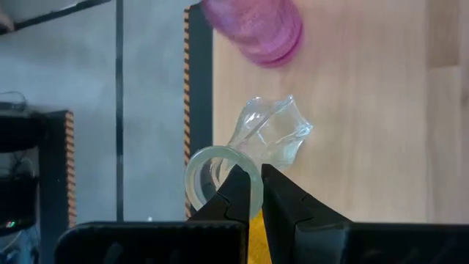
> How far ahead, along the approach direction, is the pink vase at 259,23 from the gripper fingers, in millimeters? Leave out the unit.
80
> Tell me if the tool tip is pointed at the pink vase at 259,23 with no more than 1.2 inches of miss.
no
